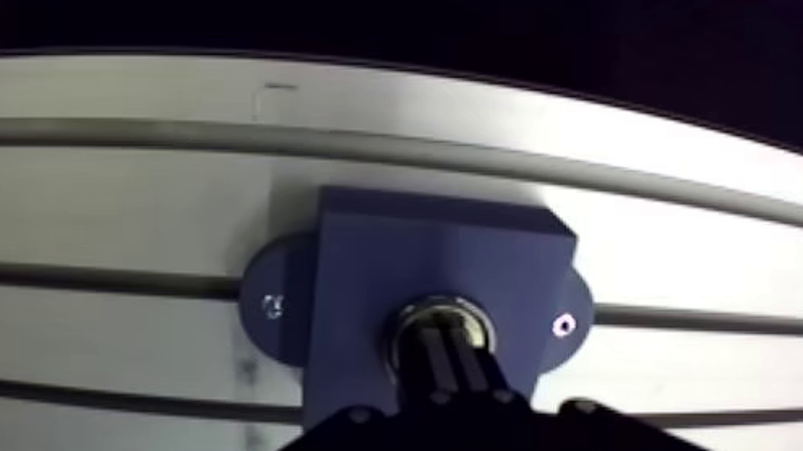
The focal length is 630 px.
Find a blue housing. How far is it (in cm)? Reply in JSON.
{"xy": [346, 274], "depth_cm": 17.3}
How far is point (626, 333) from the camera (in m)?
0.216
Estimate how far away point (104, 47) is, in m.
0.166
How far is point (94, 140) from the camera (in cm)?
18.2
